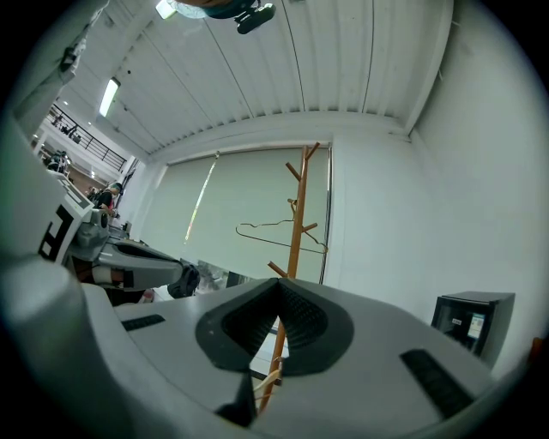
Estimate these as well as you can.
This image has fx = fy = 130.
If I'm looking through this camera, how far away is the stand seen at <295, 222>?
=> Maybe 18.7 inches.
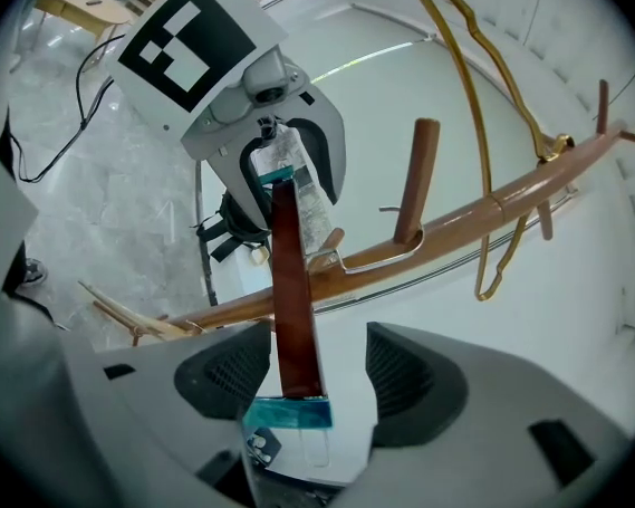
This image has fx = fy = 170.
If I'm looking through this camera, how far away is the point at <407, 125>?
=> Maybe 31.3 inches.
